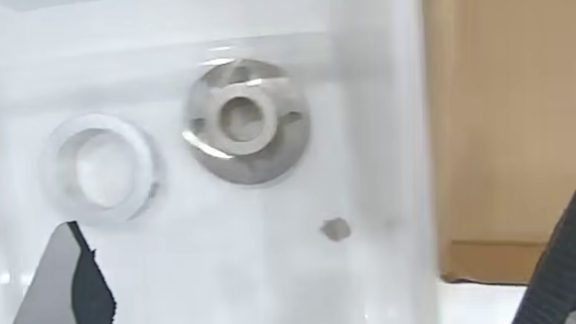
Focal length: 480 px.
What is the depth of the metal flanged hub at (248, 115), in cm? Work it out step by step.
Actual size ≈ 5.9 cm
Endpoints: (240, 184), (255, 59)
Apparent size = √((255 - 240)² + (184 - 59)²) = 126 px
Depth = focal length · actual size / apparent size = 480 · 5.9 / 126 = 22.5 cm
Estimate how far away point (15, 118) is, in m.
0.223
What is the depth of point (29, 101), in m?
0.223
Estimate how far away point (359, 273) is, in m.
0.233
